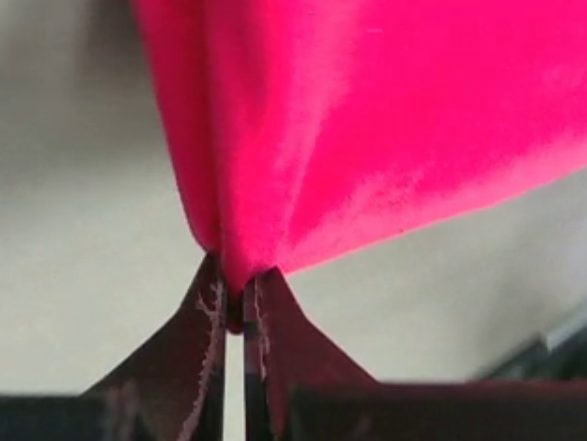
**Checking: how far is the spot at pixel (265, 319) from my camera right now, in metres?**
About 0.104m from the camera.

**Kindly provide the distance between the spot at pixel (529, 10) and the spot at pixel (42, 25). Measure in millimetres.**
~119mm

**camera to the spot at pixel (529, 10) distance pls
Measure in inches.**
It's about 7.3in away.

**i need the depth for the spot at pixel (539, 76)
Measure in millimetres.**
The depth is 189mm.

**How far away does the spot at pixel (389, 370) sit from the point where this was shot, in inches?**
Its depth is about 13.5in.

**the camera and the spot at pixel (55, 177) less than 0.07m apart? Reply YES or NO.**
NO

